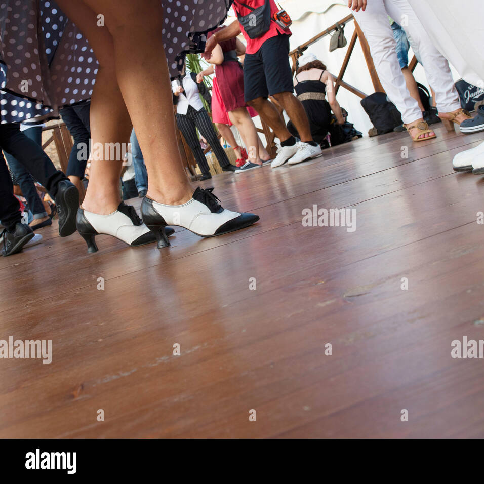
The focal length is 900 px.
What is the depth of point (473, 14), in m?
2.991
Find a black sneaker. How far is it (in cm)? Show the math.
Location: (67, 207)
Edges: (67, 179), (67, 236)
Size in pixels = 236 − 179 = 57 px
Physical size ≈ 24.1 cm
Distance from the camera = focal length × physical size ÷ size in pixels = 900 × 24.1 ÷ 57 = 380.5 cm
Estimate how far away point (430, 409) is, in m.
2.052
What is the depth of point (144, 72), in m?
3.012
